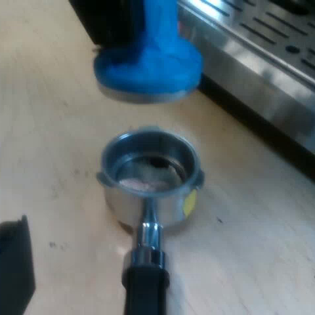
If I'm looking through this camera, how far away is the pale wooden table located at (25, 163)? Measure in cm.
About 29.2 cm.
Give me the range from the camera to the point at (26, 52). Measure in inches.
About 15.3 in.
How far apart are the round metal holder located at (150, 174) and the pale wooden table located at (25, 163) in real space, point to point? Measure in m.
About 0.093 m.
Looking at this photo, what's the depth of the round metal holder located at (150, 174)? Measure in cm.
About 26.8 cm.
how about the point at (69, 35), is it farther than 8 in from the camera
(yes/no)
Yes.
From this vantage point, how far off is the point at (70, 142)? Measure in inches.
About 12.1 in.
